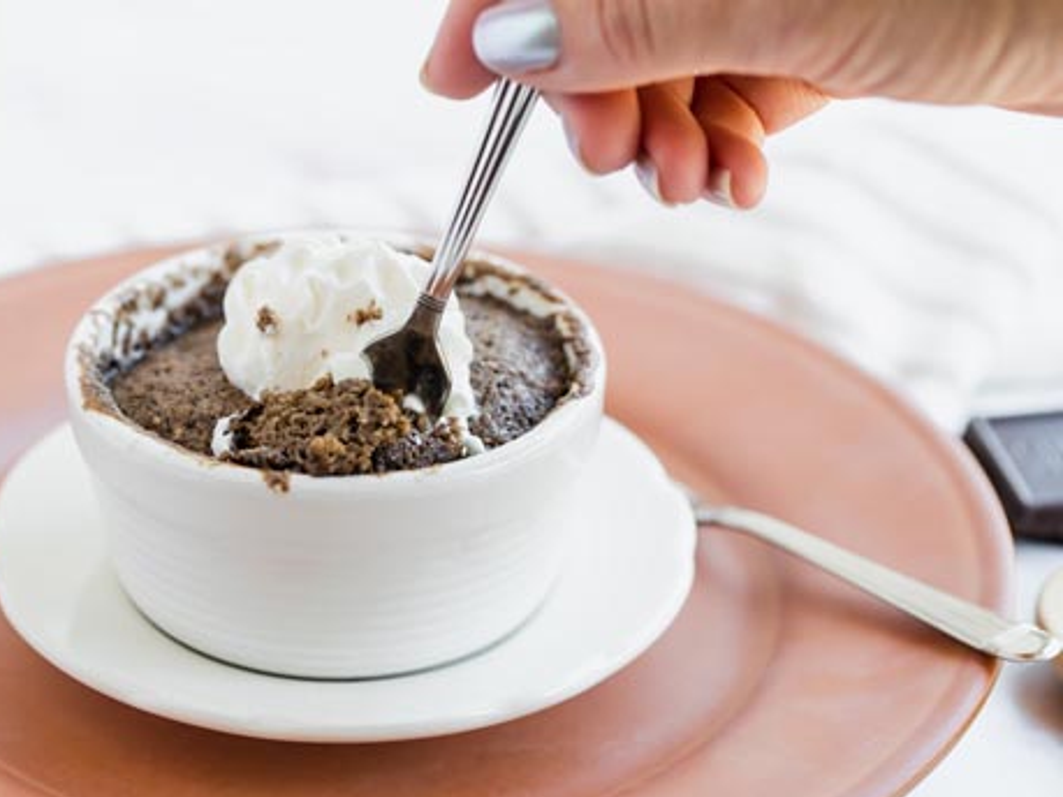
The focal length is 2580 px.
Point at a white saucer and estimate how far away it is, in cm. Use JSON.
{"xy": [399, 707], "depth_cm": 47.9}
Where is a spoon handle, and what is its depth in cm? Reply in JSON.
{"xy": [480, 184], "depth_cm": 48.8}
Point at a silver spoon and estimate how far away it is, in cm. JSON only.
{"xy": [418, 337], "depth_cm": 50.1}
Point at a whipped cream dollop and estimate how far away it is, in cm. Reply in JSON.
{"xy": [330, 316], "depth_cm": 50.4}
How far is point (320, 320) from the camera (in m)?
0.504
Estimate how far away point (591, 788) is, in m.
0.475
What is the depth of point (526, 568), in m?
0.501
